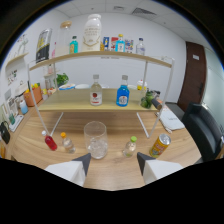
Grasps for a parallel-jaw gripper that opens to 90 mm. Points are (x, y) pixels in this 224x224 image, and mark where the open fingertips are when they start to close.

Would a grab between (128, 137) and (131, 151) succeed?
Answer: Yes

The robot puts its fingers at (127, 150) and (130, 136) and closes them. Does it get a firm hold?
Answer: Yes

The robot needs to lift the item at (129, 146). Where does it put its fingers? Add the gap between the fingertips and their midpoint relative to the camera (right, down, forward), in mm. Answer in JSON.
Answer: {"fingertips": [[125, 139], [138, 147]], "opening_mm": 51, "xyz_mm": [65, 100, 268]}

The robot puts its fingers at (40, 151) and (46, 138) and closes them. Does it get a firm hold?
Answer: No

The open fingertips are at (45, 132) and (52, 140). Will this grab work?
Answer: No

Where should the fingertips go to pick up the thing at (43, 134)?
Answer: [[43, 140], [50, 135]]

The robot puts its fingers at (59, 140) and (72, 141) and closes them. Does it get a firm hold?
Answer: Yes

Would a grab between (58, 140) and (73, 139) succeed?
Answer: Yes

